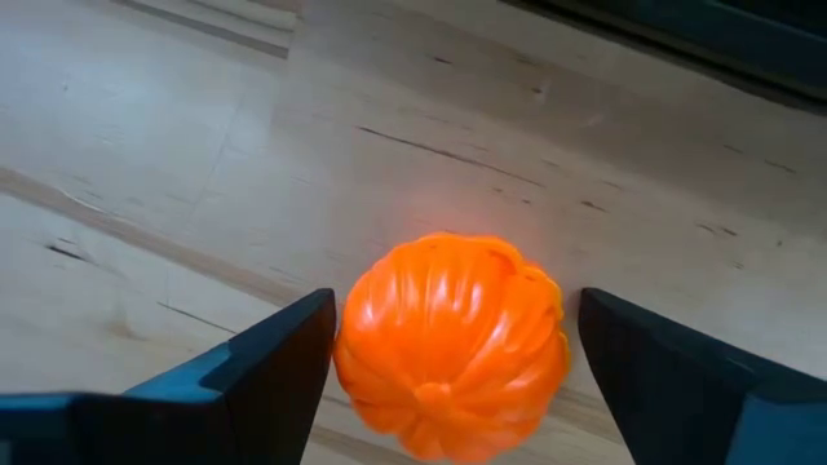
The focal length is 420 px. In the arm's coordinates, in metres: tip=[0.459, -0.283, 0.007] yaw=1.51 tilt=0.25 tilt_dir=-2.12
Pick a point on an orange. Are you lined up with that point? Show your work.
Orange: pixel (452, 349)
Where the gripper would land: (457, 305)
Offset right in the picture ≈ 0.002 m
Offset up in the picture ≈ 0.001 m
Picture right, in the arm's axes = (cos(yaw), sin(yaw)) = (cos(1.51), sin(1.51)) = (0.061, 0.998)
Picture up, in the arm's axes = (-sin(yaw), cos(yaw)) = (-0.998, 0.061)
Move = offset right × picture right + offset up × picture up = 0.002 × (0.061, 0.998) + 0.001 × (-0.998, 0.061) = (-0.001, 0.002) m
Target = tip + move = (0.459, -0.283) + (-0.001, 0.002) = (0.458, -0.281) m
Length of the move = √((-0.001)² + 0.002²) = 0.002 m
Lined up (within 0.02 m)? 0.002 < 0.02, so yes
